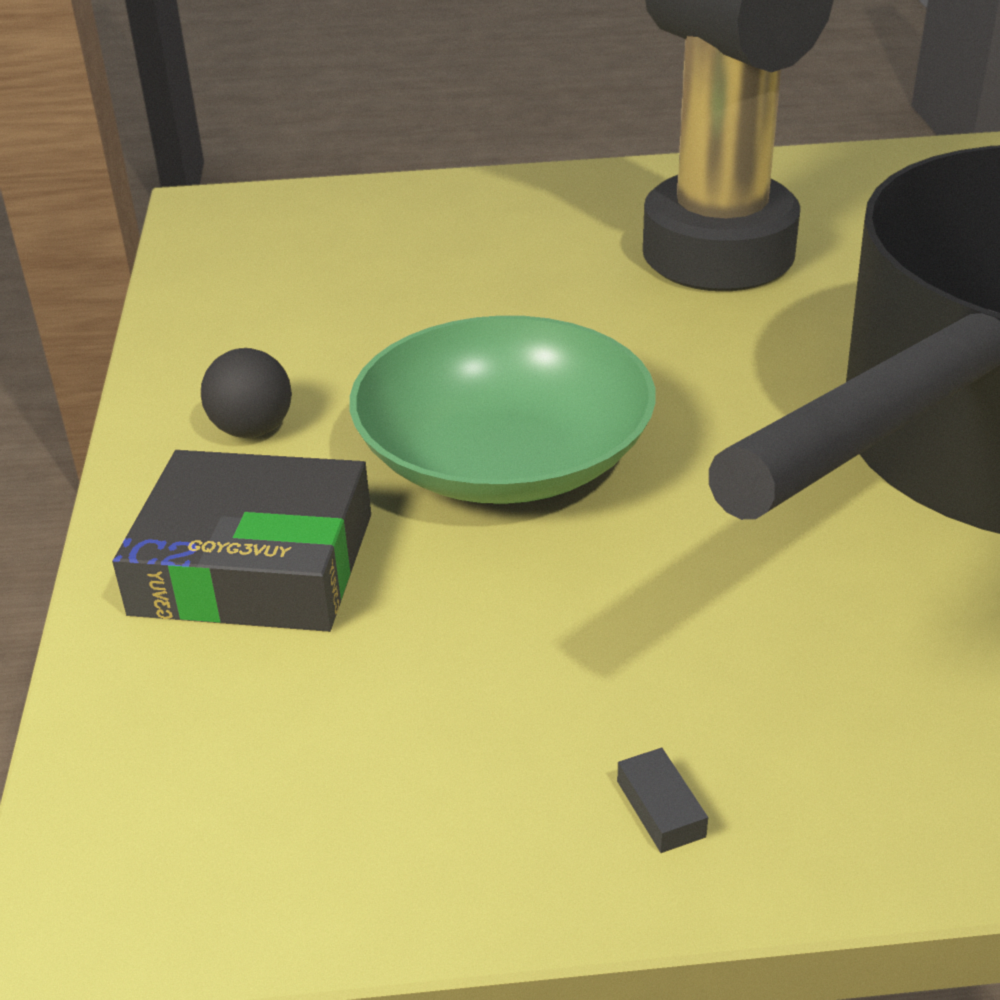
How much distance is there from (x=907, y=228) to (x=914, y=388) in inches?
7.87

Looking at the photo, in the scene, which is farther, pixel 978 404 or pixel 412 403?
pixel 412 403

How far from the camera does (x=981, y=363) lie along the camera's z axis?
480 mm

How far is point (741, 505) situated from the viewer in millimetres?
391

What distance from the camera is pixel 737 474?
1.274ft

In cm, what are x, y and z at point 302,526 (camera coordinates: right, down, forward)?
(-7.4, 1.0, 51.8)

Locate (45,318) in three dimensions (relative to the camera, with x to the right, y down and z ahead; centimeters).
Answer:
(-63.3, -25.3, 191.5)

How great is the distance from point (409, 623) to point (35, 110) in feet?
4.741

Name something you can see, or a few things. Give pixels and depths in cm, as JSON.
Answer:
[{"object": "block", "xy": [662, 800], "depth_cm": 43.3}, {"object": "ball", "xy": [246, 392], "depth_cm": 59.0}]

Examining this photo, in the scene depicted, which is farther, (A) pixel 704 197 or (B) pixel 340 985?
(A) pixel 704 197

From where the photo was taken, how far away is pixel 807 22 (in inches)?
25.28

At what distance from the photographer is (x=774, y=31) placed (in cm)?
63.3

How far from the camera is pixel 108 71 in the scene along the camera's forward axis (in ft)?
11.865

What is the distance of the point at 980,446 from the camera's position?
1.738ft

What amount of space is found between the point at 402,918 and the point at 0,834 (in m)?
0.136

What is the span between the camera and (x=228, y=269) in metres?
0.744

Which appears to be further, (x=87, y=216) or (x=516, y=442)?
(x=87, y=216)

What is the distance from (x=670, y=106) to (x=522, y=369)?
9.371 ft
